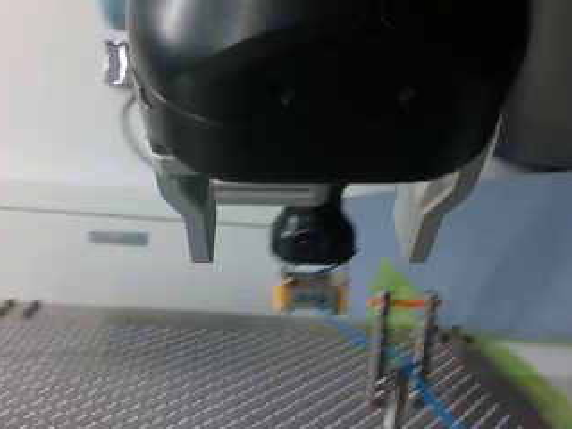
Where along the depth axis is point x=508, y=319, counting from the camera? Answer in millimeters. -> 879 mm
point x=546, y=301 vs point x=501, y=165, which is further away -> point x=501, y=165
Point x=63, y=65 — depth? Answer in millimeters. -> 1266 mm
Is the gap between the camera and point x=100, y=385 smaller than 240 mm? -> no
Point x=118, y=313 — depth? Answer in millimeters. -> 648 mm
